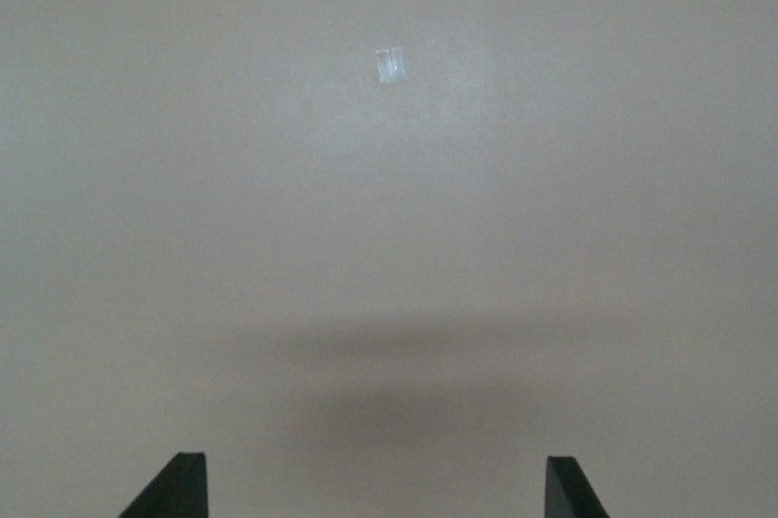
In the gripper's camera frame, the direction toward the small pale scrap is up.
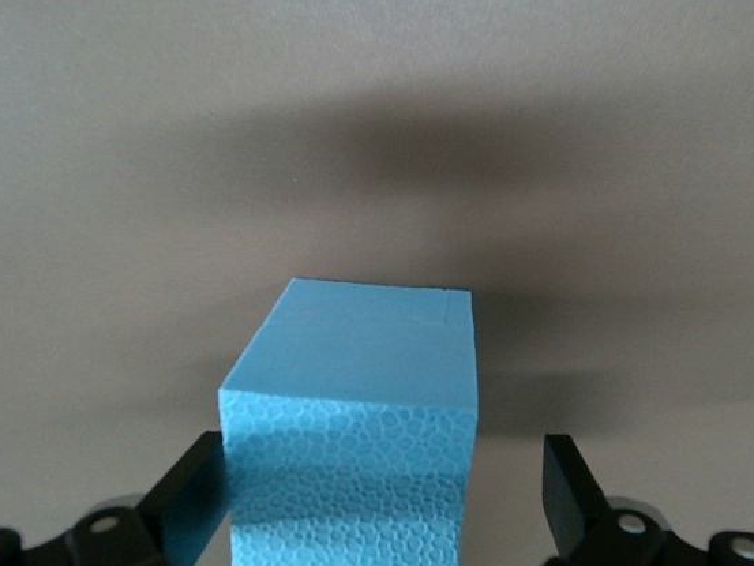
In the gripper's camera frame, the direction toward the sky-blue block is up.
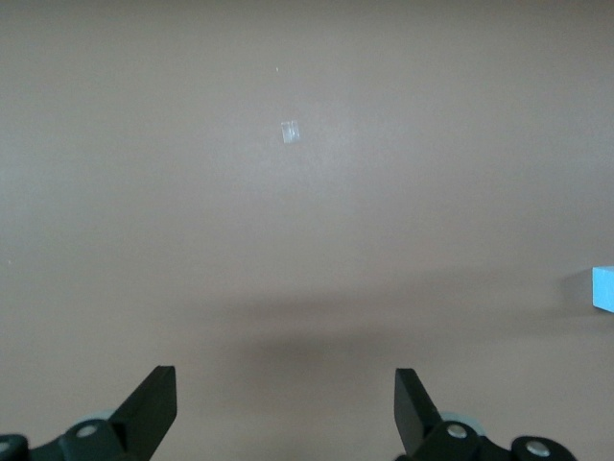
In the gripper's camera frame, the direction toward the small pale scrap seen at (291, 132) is up.
